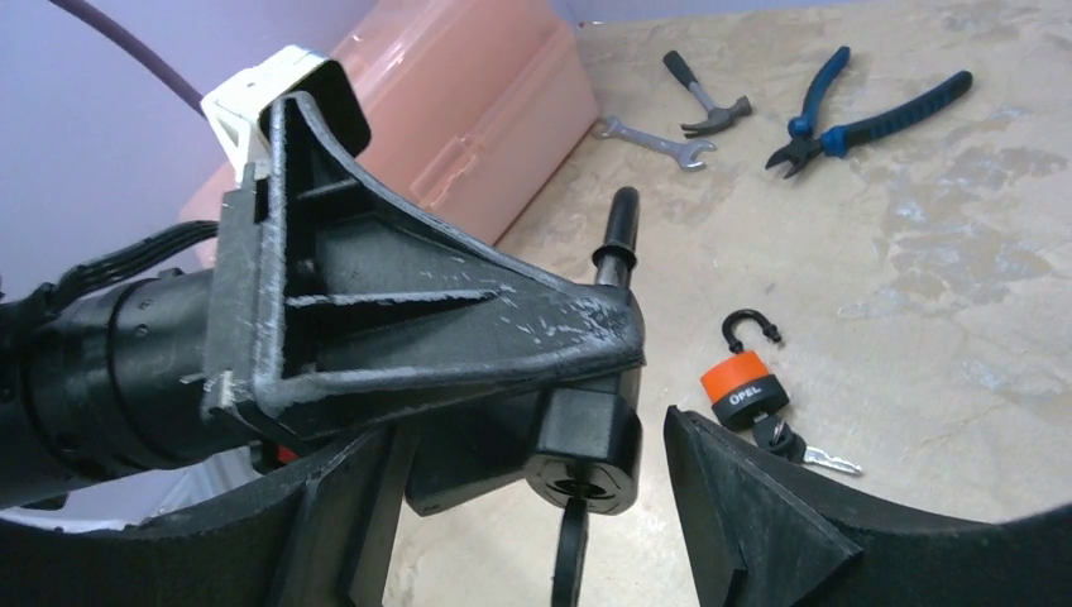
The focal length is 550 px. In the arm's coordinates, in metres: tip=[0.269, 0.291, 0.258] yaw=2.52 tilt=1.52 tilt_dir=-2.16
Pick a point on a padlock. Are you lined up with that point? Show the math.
Padlock: pixel (742, 386)
Spot straight below the gripper: (539, 408)
Gap right in the image ≈ 0.025 m
Gap up in the image ≈ 0.115 m
Image right, in the arm's axes = (cos(yaw), sin(yaw)) = (cos(2.52), sin(2.52)) = (-0.813, 0.582)
Image up, in the arm's axes = (-sin(yaw), cos(yaw)) = (-0.582, -0.813)
Move = gap right × image right + gap up × image up = 0.025 × (-0.813, 0.582) + 0.115 × (-0.582, -0.813) = (-0.087, -0.079) m
Target = tip + move = (0.269, 0.291) + (-0.087, -0.079) = (0.182, 0.212) m
Length of the move = √((-0.087)² + (-0.079)²) = 0.118 m
Lined up (within 0.02 m)? 0.118 ≥ 0.02, so no
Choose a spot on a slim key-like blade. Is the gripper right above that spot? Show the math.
Slim key-like blade: pixel (817, 455)
Spot straight below the gripper: (539, 408)
Gap right in the image ≈ 0.053 m
Gap up in the image ≈ 0.069 m (measured in the arm's xy plane; from this camera angle, the point appears below the landing spot)
Image right, in the arm's axes = (cos(yaw), sin(yaw)) = (cos(2.52), sin(2.52)) = (-0.813, 0.582)
Image up, in the arm's axes = (-sin(yaw), cos(yaw)) = (-0.582, -0.813)
Move = gap right × image right + gap up × image up = 0.053 × (-0.813, 0.582) + 0.069 × (-0.582, -0.813) = (-0.083, -0.025) m
Target = tip + move = (0.269, 0.291) + (-0.083, -0.025) = (0.186, 0.266) m
Length of the move = √((-0.083)² + (-0.025)²) = 0.087 m
Lined up (within 0.02 m)? 0.087 ≥ 0.02, so no
